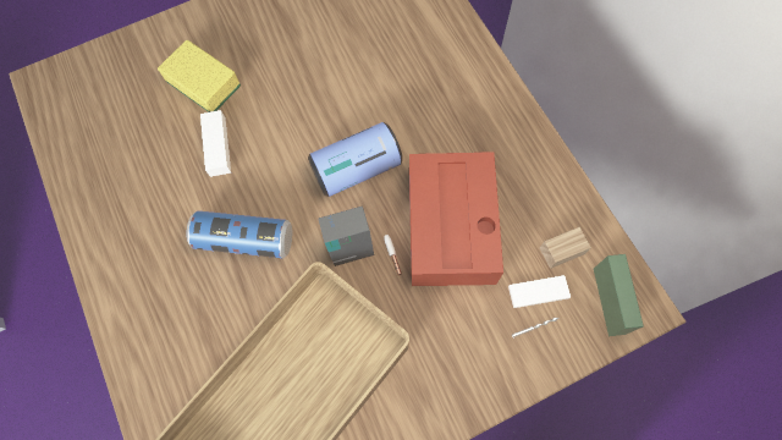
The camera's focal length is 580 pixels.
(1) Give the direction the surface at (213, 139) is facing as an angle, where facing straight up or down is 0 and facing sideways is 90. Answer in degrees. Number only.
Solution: 0
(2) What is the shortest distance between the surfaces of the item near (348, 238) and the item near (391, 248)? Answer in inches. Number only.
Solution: 0.8
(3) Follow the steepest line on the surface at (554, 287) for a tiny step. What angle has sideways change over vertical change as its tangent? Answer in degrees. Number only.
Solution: 90
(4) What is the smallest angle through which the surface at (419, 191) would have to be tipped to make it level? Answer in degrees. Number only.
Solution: 0
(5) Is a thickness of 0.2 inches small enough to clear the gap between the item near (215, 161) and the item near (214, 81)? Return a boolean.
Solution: true
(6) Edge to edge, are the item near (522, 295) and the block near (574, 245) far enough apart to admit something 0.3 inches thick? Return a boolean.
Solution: true
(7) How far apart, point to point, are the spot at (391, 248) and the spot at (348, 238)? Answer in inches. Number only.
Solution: 4.1
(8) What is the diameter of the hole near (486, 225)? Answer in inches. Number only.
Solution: 0.9
